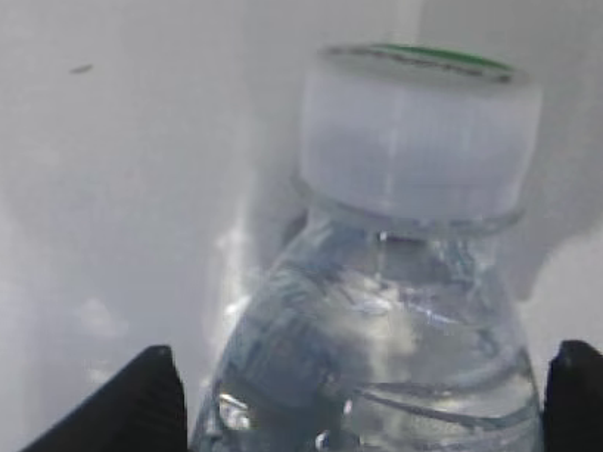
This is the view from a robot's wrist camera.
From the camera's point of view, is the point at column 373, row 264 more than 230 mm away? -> No
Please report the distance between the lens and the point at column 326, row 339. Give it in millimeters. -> 111
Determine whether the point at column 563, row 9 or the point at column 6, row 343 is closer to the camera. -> point at column 563, row 9
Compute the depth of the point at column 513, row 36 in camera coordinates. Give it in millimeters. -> 120
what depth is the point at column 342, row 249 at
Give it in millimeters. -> 119
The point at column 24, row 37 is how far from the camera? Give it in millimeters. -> 127
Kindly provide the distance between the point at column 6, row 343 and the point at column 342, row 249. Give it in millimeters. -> 77
